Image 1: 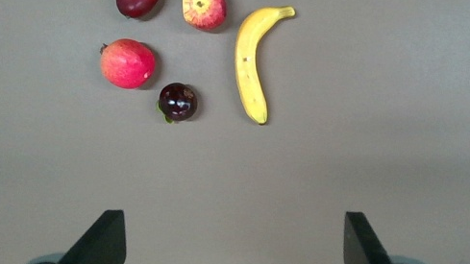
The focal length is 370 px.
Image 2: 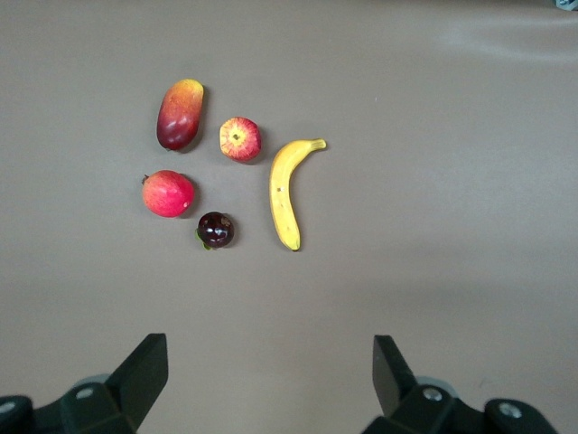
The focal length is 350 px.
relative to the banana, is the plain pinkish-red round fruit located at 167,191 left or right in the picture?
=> Left.
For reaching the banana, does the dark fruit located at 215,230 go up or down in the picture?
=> Up.
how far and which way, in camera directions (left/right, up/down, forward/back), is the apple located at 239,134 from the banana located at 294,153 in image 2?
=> Left by 0.085 m, then up by 0.023 m, then back by 0.026 m.
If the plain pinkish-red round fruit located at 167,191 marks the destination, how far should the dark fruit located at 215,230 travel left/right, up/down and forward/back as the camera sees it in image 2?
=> Left by 0.073 m, then up by 0.062 m, then back by 0.016 m.
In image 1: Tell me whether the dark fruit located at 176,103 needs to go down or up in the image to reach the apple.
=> Up.
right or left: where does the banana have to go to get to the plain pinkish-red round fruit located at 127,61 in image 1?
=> Left.
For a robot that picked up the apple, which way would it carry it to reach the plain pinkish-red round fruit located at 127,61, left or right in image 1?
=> Left.
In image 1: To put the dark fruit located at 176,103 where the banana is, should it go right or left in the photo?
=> Right.
